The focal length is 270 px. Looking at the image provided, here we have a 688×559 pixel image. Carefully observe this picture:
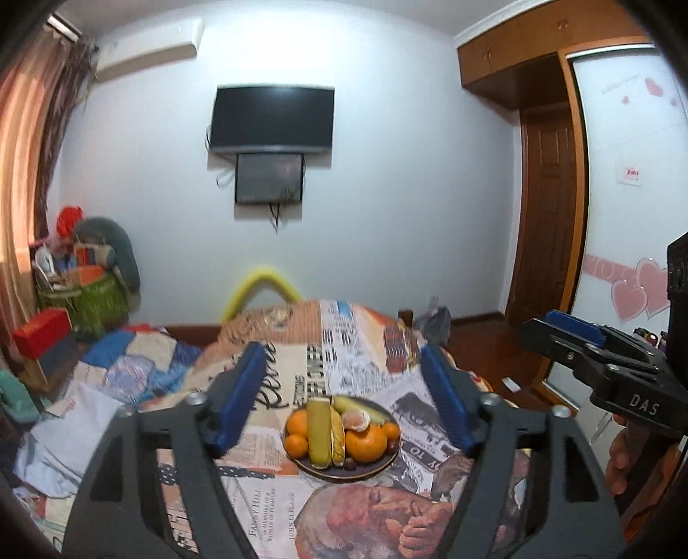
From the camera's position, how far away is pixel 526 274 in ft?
6.408

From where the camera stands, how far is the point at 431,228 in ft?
6.074

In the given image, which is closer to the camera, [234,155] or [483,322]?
[234,155]

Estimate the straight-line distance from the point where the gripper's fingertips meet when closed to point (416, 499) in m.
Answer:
0.321

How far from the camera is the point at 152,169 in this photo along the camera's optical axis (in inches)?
48.17

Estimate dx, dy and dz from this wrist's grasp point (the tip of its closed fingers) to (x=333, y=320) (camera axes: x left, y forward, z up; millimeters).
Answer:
(36, 702, -103)

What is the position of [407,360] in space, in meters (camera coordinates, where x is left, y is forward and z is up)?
(-0.163, 0.660, -0.217)

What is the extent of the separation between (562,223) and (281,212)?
209.4 centimetres

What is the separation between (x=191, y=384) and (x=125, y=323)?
1340 mm

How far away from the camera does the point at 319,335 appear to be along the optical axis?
0.759m

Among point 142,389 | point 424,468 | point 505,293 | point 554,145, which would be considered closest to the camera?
point 424,468

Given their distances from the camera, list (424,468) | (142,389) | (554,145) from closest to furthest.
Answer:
(424,468), (142,389), (554,145)

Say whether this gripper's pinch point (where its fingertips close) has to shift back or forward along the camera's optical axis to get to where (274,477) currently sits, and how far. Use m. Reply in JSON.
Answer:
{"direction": "forward", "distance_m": 0.164}

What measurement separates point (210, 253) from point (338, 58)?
5.095ft

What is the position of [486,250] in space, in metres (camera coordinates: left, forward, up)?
(-1.222, 2.062, 0.234)

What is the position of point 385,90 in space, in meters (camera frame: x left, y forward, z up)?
(-0.277, 1.482, 1.285)

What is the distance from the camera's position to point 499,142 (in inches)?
71.94

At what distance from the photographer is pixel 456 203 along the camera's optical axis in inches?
72.93

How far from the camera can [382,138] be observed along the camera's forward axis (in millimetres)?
1576

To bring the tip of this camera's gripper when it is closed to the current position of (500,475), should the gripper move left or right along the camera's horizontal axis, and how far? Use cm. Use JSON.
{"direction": "right", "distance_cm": 3.6}

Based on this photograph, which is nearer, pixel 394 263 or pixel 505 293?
pixel 394 263

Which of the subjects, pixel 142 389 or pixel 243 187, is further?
pixel 243 187

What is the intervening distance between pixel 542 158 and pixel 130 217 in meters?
3.121

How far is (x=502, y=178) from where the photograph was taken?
192.2 centimetres

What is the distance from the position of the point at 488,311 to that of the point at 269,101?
8.194 feet

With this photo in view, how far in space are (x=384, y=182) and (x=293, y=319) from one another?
1220 millimetres

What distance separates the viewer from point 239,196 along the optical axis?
54.08 inches
